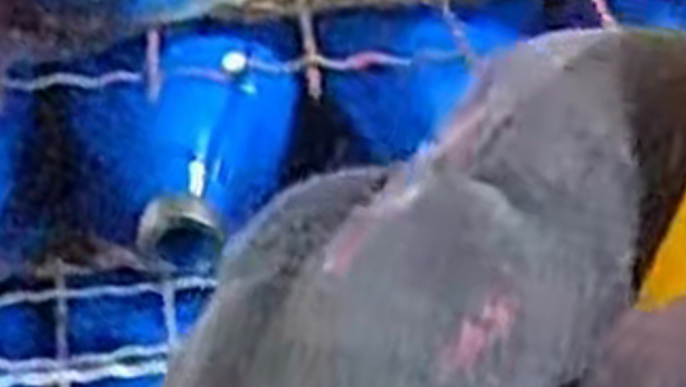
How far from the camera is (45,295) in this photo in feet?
1.840

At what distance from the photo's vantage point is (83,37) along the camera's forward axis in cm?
51.5

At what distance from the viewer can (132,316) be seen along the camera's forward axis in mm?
582

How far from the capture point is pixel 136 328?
58.4 cm
